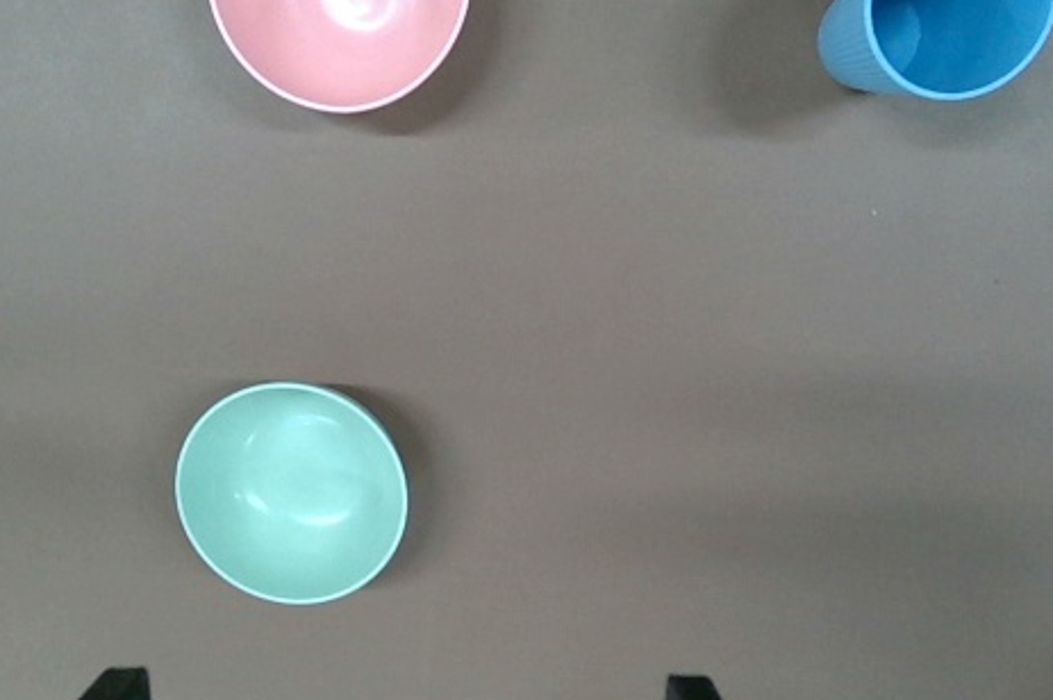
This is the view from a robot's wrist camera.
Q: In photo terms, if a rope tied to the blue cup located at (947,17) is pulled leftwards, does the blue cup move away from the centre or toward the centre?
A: toward the centre
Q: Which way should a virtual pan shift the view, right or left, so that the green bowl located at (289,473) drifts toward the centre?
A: left
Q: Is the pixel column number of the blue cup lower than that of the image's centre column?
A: no
